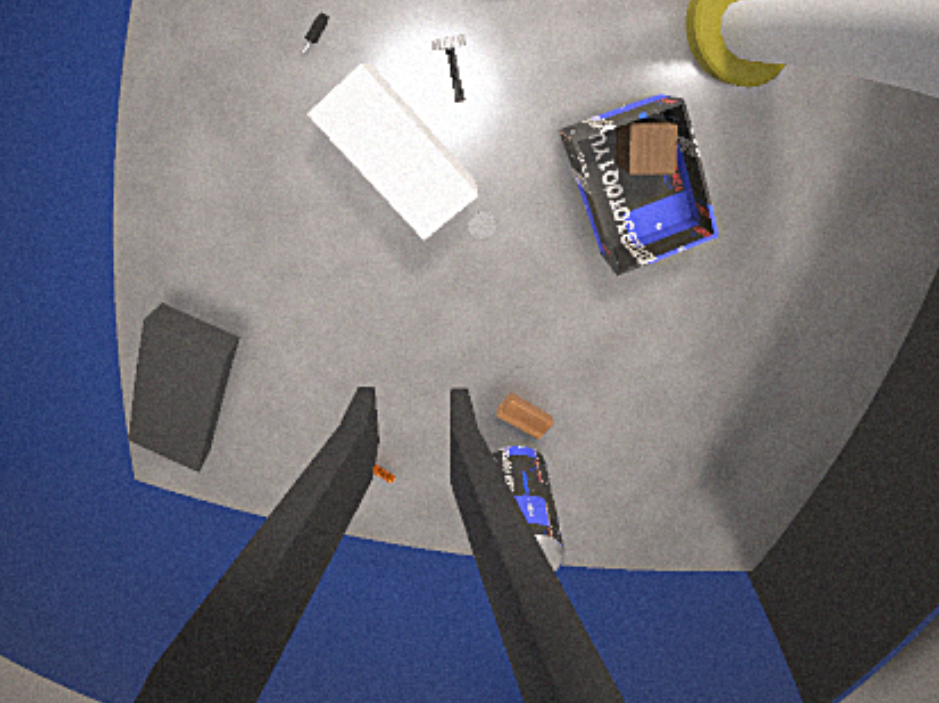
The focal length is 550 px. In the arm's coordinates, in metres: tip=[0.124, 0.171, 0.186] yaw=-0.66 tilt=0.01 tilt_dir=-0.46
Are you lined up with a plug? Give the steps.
Plug: at (314, 32)
Where the gripper would land: (435, 189)
Gap right in the picture ≈ -0.086 m
Gap up in the picture ≈ 0.109 m
Picture right, in the arm's axes = (cos(yaw), sin(yaw)) = (cos(-0.66), sin(-0.66)) = (0.790, -0.613)
Picture up, in the arm's axes = (-sin(yaw), cos(yaw)) = (0.613, 0.790)
Move = gap right × picture right + gap up × picture up = -0.086 × (0.790, -0.613) + 0.109 × (0.613, 0.790) = (-0.001, 0.139) m
Target = tip + move = (0.124, 0.171) + (-0.001, 0.139) = (0.123, 0.310) m
Length of the move = √((-0.001)² + 0.139²) = 0.139 m
Lined up (within 0.02 m)? 0.139 ≥ 0.02, so no
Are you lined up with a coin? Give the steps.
Coin: at (480, 224)
Where the gripper would land: (435, 189)
Gap right in the picture ≈ 0.034 m
Gap up in the picture ≈ -0.038 m
Picture right, in the arm's axes = (cos(yaw), sin(yaw)) = (cos(-0.66), sin(-0.66)) = (0.790, -0.613)
Picture up, in the arm's axes = (-sin(yaw), cos(yaw)) = (0.613, 0.790)
Move = gap right × picture right + gap up × picture up = 0.034 × (0.790, -0.613) + (-0.038) × (0.613, 0.790) = (0.004, -0.051) m
Target = tip + move = (0.124, 0.171) + (0.004, -0.051) = (0.128, 0.120) m
Length of the move = √(0.004² + (-0.051)²) = 0.051 m
Lined up (within 0.02 m)? 0.051 ≥ 0.02, so no
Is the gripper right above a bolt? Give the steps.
Bolt: at (451, 62)
Where the gripper would land: (435, 189)
Gap right in the picture ≈ 0.011 m
Gap up in the picture ≈ 0.084 m
Picture right, in the arm's axes = (cos(yaw), sin(yaw)) = (cos(-0.66), sin(-0.66)) = (0.790, -0.613)
Picture up, in the arm's axes = (-sin(yaw), cos(yaw)) = (0.613, 0.790)
Move = gap right × picture right + gap up × picture up = 0.011 × (0.790, -0.613) + 0.084 × (0.613, 0.790) = (0.060, 0.060) m
Target = tip + move = (0.124, 0.171) + (0.060, 0.060) = (0.184, 0.231) m
Length of the move = √(0.060² + 0.060²) = 0.085 m
Lined up (within 0.02 m)? 0.085 ≥ 0.02, so no
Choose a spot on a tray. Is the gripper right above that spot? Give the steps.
Tray: at (640, 201)
Where the gripper would land: (435, 189)
Gap right in the picture ≈ 0.160 m
Gap up in the picture ≈ -0.017 m
Picture right, in the arm's axes = (cos(yaw), sin(yaw)) = (cos(-0.66), sin(-0.66)) = (0.790, -0.613)
Picture up, in the arm's axes = (-sin(yaw), cos(yaw)) = (0.613, 0.790)
Move = gap right × picture right + gap up × picture up = 0.160 × (0.790, -0.613) + (-0.017) × (0.613, 0.790) = (0.116, -0.112) m
Target = tip + move = (0.124, 0.171) + (0.116, -0.112) = (0.240, 0.059) m
Length of the move = √(0.116² + (-0.112)²) = 0.161 m
Lined up (within 0.02 m)? 0.161 ≥ 0.02, so no
